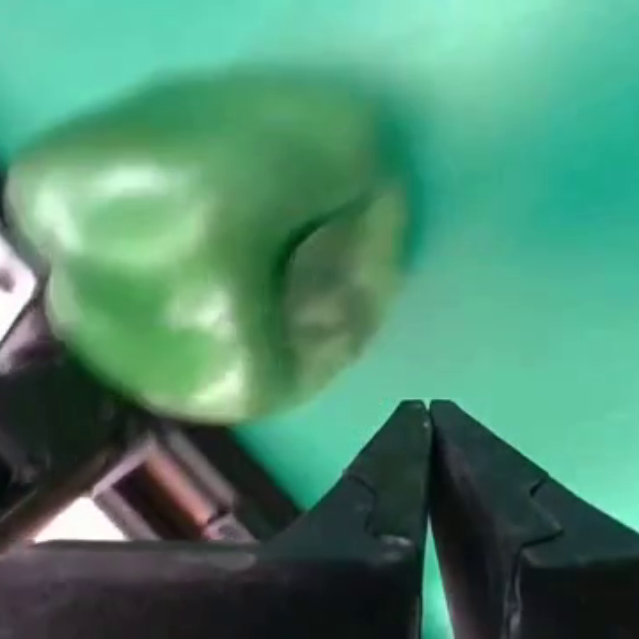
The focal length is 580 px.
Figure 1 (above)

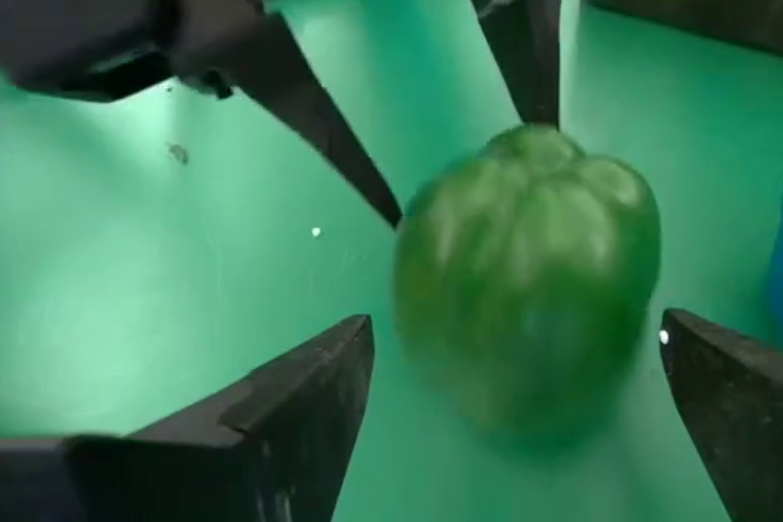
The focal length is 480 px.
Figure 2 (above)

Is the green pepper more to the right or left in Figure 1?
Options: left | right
left

